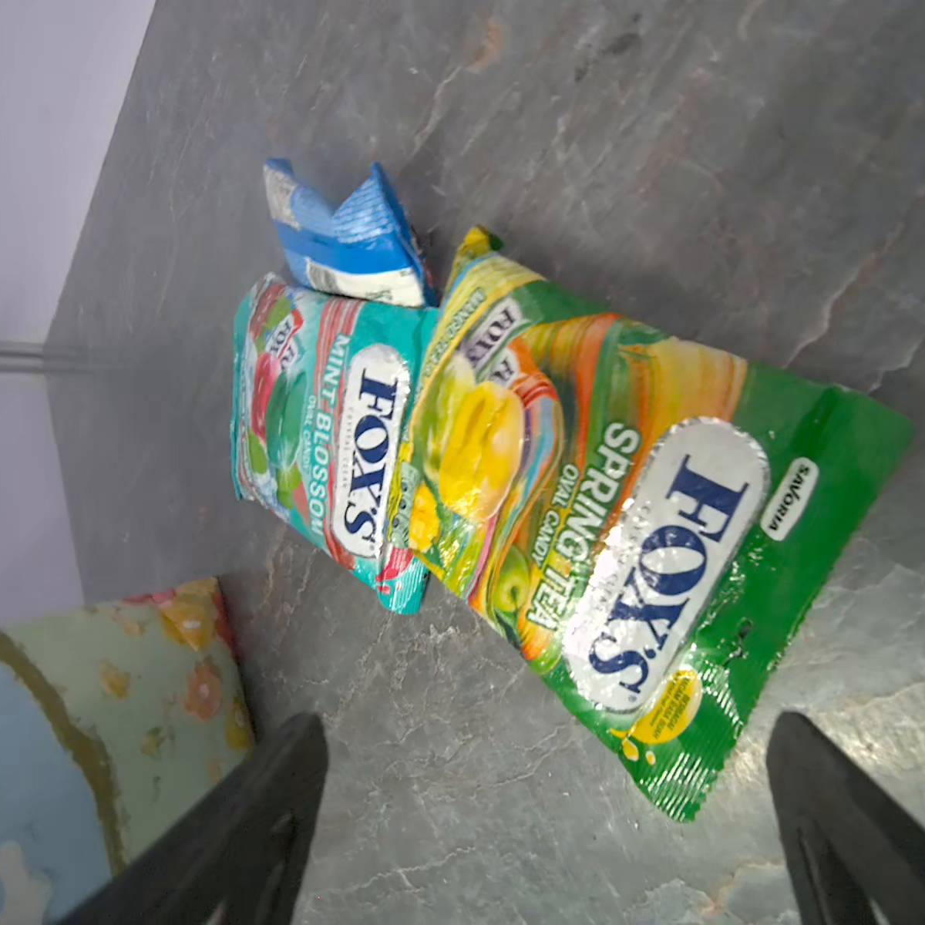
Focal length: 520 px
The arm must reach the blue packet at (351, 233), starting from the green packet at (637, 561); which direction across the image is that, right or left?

left

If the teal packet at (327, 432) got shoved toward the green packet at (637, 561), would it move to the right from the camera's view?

yes

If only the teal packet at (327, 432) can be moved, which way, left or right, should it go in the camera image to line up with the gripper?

right

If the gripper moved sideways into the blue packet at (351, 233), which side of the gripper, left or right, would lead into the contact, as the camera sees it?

left

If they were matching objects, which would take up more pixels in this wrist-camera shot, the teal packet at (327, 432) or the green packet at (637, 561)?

the green packet

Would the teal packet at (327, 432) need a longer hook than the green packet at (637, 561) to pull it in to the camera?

yes

